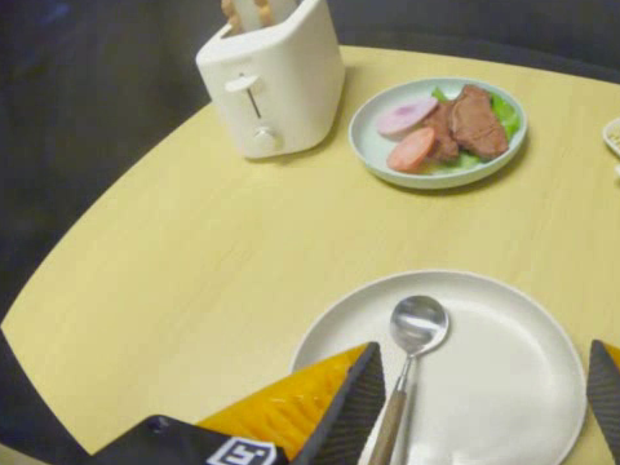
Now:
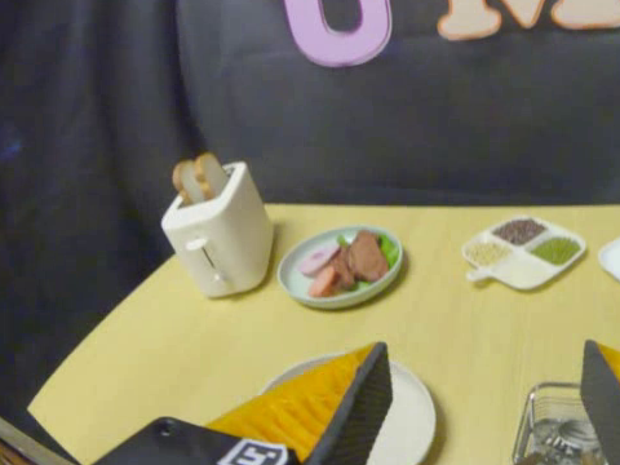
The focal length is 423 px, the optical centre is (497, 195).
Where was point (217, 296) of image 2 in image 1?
[260, 157]
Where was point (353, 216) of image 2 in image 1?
[456, 67]
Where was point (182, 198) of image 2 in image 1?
[231, 25]
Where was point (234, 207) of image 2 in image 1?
[298, 40]
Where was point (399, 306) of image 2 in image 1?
[519, 197]
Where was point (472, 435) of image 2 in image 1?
hidden
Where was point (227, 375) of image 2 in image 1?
[260, 272]
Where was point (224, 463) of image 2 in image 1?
on the gripper
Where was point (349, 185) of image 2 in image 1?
[446, 38]
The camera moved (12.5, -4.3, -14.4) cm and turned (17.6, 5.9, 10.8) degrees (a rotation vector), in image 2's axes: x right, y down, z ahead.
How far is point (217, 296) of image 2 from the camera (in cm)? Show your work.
Same point in image 1: (260, 157)
Lens distortion: too large to triangulate
Depth ≈ 58.1 cm
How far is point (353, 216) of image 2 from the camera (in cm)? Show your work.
Same point in image 1: (456, 67)
Lens distortion: too large to triangulate
Depth ≈ 82.6 cm
